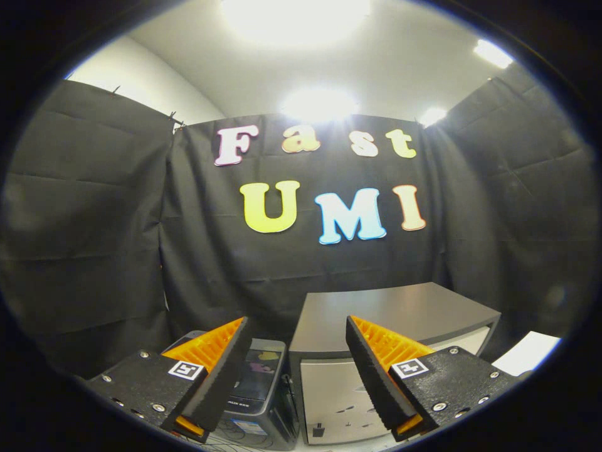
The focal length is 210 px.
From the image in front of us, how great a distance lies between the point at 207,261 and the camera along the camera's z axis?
0.950 meters

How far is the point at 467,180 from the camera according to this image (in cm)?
79.9

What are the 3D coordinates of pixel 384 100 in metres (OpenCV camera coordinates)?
(1.097, -1.933, 2.069)

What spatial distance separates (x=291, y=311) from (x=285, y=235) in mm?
447

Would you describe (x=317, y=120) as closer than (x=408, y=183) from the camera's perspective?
No

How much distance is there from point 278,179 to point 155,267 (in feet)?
2.788

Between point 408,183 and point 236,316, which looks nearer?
point 236,316

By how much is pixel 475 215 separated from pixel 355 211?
25.79 inches

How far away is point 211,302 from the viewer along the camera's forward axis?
2.973ft

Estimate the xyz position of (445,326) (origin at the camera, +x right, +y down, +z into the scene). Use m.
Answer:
(0.243, 0.190, 0.240)

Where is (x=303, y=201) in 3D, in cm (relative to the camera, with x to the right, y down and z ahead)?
(1.5, -14.8, 109.3)

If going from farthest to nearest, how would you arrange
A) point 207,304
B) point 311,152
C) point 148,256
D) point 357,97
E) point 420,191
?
point 357,97, point 311,152, point 420,191, point 207,304, point 148,256

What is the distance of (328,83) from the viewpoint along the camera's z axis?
6.168 ft

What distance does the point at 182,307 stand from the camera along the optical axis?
83.1cm

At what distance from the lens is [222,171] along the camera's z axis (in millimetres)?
1093

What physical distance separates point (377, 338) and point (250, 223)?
3.273ft

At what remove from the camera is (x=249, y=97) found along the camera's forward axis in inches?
83.20

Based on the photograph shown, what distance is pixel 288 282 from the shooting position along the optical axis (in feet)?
3.228

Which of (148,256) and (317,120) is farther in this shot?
(317,120)

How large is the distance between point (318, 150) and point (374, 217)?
56.1 cm

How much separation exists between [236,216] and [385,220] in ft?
2.563

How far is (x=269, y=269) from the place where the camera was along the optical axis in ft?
3.260

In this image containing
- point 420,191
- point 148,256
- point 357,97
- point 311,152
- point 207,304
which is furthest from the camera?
point 357,97
